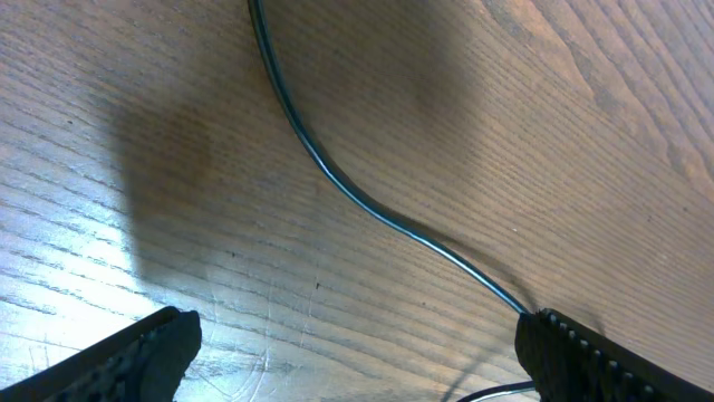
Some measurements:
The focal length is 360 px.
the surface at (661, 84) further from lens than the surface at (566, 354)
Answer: Yes
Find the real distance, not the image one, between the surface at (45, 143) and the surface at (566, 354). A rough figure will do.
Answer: roughly 16 cm
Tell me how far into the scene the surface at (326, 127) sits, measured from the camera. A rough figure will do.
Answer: 15 cm from the camera.
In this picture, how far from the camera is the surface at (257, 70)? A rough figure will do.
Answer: 13 cm from the camera.
